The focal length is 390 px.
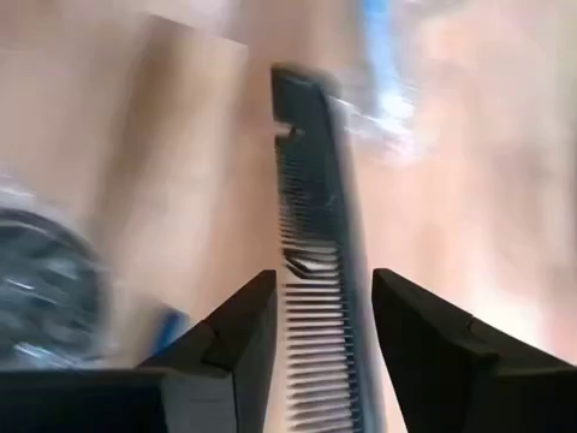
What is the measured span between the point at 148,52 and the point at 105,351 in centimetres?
12.5

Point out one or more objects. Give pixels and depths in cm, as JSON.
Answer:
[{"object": "black comb", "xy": [311, 241], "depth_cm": 17.2}, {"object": "dark round disc", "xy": [16, 295], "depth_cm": 13.0}]

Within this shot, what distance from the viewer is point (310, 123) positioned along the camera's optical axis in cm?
18.2

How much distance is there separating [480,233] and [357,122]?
0.09 meters

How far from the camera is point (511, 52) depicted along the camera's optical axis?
0.763 feet

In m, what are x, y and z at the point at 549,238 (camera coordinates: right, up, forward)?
(0.147, -0.013, 0.214)

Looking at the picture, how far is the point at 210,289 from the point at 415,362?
9.9 cm

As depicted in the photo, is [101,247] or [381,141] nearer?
[101,247]

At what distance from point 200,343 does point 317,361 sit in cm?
10.9

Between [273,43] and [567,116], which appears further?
[567,116]

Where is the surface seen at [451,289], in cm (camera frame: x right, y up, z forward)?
(8.1, -3.6, 19.0)

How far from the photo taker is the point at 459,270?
194 millimetres

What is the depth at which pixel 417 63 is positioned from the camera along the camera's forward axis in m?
0.21

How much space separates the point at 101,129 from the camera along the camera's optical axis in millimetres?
158

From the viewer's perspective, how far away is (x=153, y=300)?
152 mm

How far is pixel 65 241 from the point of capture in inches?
5.71

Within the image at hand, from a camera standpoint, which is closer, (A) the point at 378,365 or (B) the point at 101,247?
(B) the point at 101,247

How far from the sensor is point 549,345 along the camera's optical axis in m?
0.20
